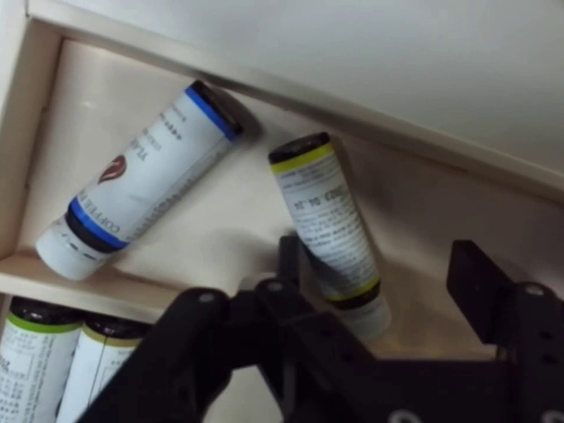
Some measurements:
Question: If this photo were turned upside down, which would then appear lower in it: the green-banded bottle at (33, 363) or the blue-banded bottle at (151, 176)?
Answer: The blue-banded bottle

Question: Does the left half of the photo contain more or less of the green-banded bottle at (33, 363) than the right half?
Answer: More

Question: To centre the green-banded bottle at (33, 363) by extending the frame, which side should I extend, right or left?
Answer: Left

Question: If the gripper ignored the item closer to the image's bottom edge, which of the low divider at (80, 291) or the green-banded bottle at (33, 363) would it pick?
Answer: The low divider

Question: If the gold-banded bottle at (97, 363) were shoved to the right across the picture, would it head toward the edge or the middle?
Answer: The middle

